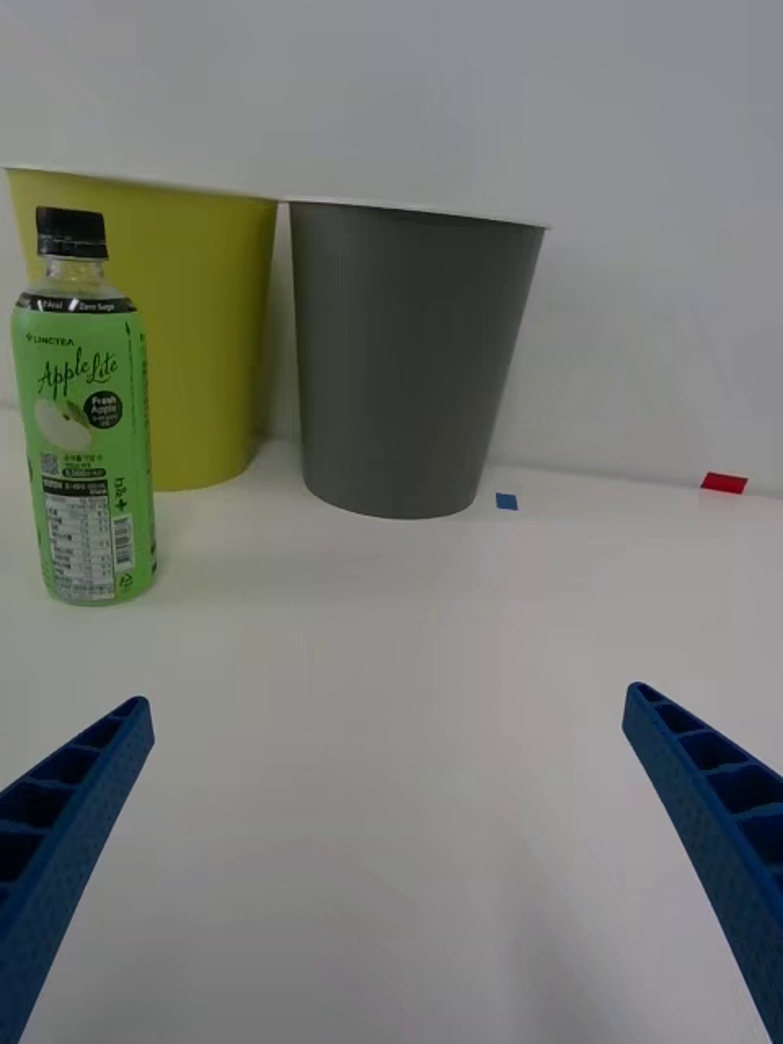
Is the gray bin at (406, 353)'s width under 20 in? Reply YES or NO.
YES
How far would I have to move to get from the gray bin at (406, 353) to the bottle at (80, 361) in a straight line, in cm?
approx. 22.4 cm
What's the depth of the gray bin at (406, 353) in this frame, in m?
approx. 0.456 m
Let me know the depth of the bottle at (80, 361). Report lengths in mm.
approx. 306 mm
